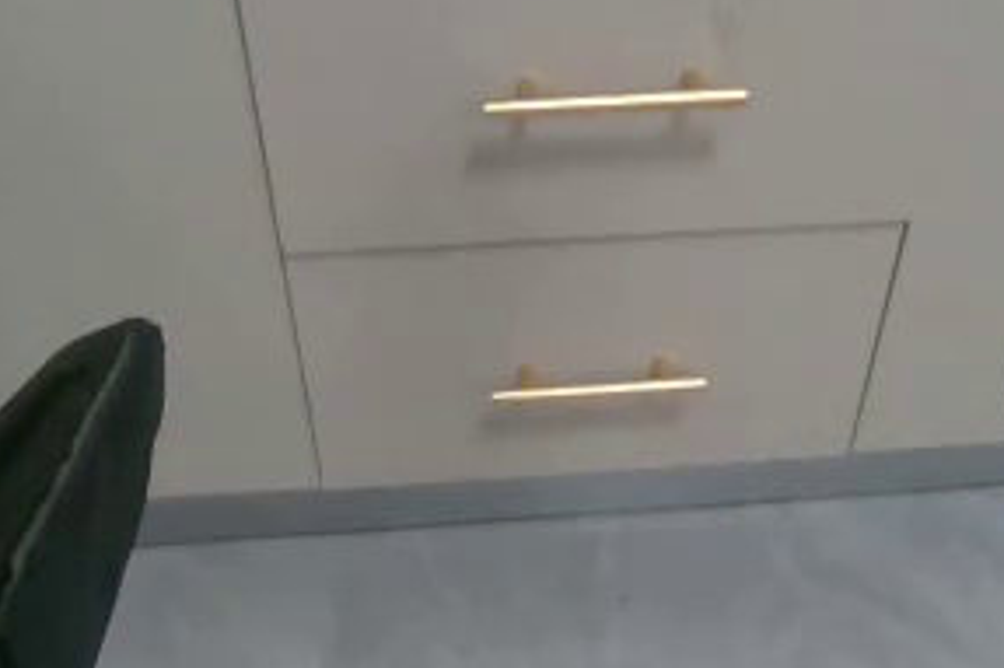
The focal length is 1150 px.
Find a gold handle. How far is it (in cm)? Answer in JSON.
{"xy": [666, 379], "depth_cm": 78.0}
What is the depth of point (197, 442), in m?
0.784
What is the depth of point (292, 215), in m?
0.672
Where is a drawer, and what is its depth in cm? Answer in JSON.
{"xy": [425, 323], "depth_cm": 73.3}
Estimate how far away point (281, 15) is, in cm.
59.5
